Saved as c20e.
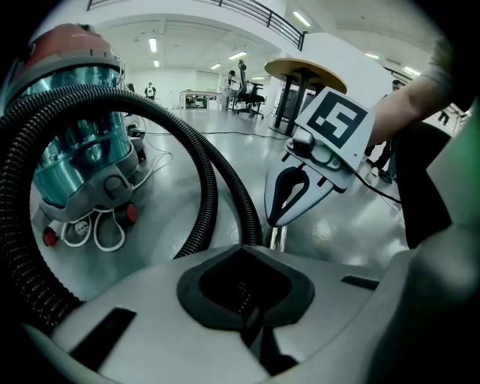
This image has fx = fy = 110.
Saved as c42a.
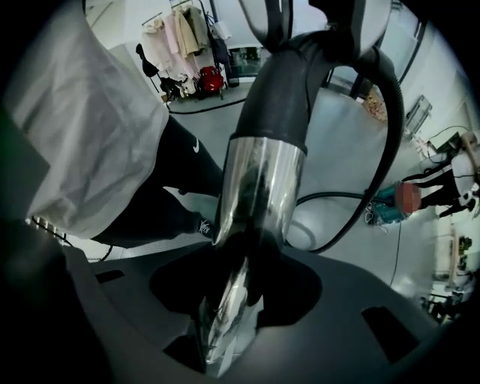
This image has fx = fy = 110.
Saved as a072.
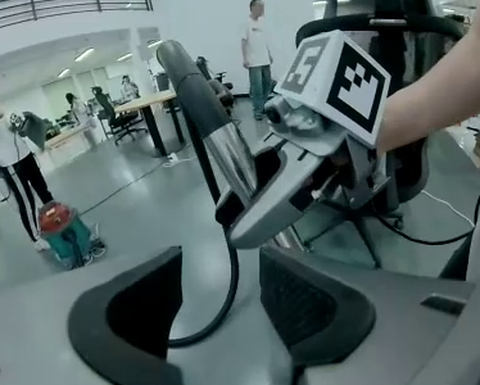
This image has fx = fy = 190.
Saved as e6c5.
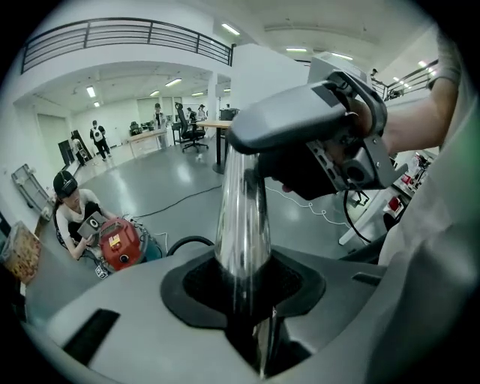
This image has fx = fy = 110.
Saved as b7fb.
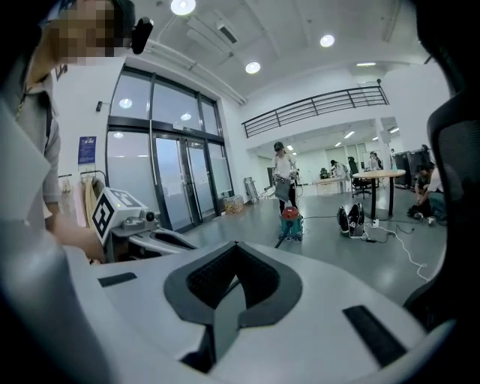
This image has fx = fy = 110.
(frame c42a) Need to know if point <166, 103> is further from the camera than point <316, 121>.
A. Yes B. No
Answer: A
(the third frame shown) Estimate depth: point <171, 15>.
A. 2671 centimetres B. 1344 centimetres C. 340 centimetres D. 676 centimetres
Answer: C
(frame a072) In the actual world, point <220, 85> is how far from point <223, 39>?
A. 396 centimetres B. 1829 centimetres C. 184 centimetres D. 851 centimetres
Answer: C
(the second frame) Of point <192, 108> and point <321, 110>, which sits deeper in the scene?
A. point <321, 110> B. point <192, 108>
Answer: B
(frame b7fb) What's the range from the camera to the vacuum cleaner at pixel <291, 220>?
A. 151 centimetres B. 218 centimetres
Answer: A
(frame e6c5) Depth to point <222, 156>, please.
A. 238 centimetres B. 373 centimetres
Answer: A
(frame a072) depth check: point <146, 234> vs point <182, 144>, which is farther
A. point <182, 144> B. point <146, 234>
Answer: A
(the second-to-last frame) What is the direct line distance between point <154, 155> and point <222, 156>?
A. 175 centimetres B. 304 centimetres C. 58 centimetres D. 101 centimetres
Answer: A
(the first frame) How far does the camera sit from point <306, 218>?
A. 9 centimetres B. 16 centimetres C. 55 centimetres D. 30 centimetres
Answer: D
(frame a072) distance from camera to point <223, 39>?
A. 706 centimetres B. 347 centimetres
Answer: B
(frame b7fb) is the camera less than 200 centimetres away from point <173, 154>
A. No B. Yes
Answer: A
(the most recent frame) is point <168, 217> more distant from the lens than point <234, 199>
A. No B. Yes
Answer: A
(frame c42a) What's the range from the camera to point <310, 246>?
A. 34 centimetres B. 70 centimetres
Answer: B
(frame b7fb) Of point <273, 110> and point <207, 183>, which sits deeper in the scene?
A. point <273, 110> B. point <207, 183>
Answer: A
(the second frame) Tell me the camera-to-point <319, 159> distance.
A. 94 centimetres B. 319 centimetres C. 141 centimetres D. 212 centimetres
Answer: A
